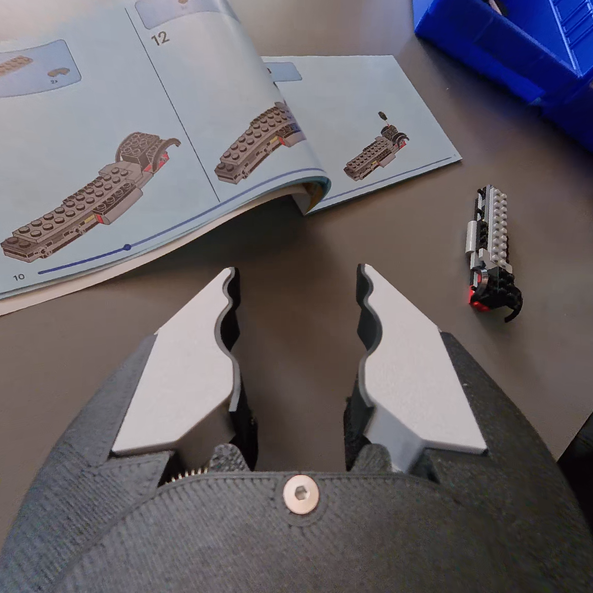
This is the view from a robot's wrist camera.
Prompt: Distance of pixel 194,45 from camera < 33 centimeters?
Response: yes

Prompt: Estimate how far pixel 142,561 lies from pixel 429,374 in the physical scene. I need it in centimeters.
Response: About 7.0 centimeters.

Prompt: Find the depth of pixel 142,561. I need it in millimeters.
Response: Pixel 142,561 sits about 43 millimeters away.

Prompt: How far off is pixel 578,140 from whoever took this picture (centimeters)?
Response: 39.6 centimeters or so.

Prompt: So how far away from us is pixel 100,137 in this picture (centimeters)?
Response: Its depth is about 14.3 centimeters.

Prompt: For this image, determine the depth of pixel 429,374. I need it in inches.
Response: The depth is 3.0 inches.

